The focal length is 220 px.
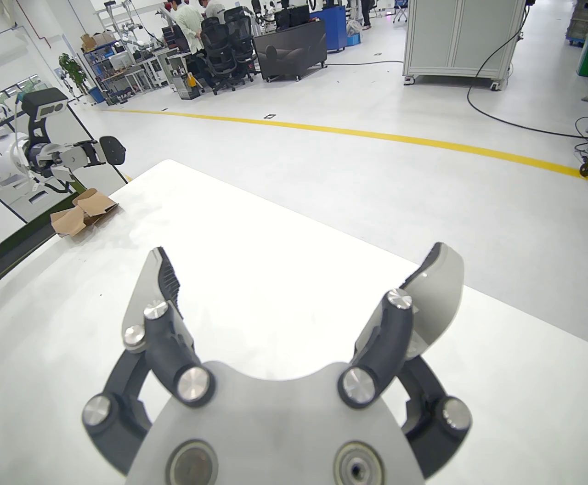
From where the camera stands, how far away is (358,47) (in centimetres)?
369.4

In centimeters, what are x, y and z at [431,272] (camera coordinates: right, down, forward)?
(5.3, 1.6, 8.0)

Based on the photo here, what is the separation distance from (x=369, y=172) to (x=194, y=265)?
1358 mm

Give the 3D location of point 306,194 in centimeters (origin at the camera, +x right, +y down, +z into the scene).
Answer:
(11.0, -23.2, 141.8)

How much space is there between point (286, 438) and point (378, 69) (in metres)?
3.676

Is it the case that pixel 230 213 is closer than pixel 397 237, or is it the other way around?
pixel 230 213

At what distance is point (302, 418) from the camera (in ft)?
0.166

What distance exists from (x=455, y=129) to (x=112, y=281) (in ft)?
7.276

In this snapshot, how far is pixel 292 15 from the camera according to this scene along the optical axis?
8.062 feet

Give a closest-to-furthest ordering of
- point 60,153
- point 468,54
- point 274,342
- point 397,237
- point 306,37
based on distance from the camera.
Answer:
point 274,342 → point 60,153 → point 397,237 → point 468,54 → point 306,37

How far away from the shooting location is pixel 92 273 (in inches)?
16.26

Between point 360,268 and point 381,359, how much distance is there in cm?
26.5

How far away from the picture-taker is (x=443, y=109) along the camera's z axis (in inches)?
72.36

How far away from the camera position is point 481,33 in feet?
5.372

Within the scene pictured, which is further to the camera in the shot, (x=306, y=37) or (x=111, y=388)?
(x=306, y=37)

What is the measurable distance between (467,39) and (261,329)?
9.215ft

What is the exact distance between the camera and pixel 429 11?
1.698 metres

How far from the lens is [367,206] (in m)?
1.259

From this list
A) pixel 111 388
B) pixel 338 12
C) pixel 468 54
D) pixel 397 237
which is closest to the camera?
pixel 111 388

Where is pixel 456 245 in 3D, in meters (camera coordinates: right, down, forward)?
(0.786, 0.071, 0.988)

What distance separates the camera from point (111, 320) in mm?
339

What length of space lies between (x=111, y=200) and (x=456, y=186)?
5.236 feet

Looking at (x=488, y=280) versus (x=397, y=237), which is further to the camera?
(x=397, y=237)
